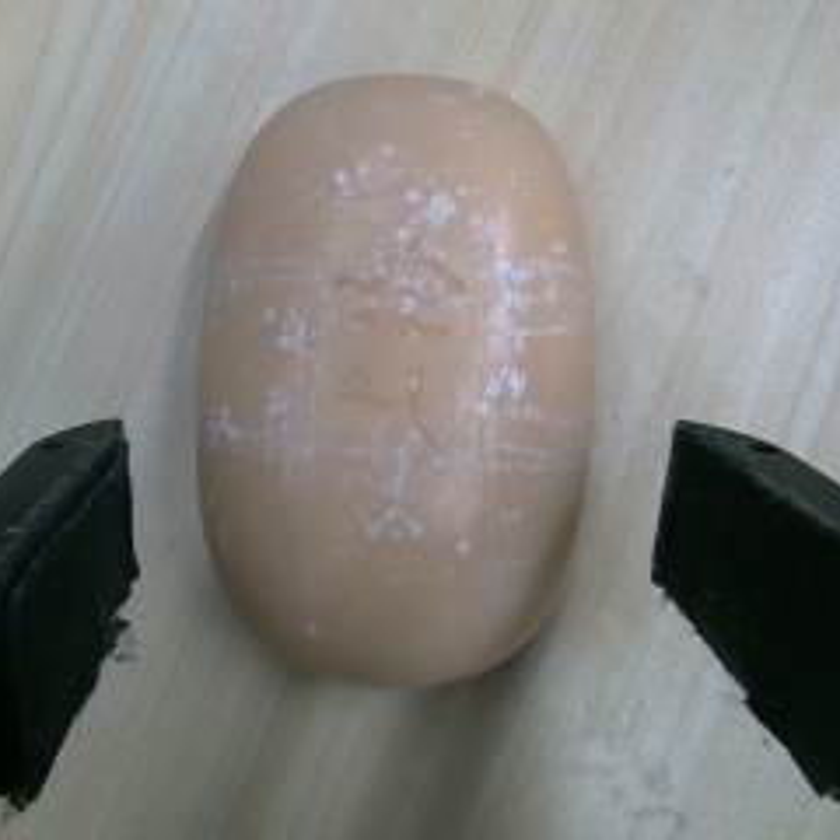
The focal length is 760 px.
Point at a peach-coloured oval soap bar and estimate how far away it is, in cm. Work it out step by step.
Pixel: (393, 376)
Edge pixels: (395, 78), (395, 684)
Size in pixels = 684 - 78 = 606 px
Real size ≈ 8.8 cm
Distance = focal length × real size / size in pixels = 760 × 8.8 / 606 = 11.0 cm
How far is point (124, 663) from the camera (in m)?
0.129
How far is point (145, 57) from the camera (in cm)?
13.8
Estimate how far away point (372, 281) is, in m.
0.104
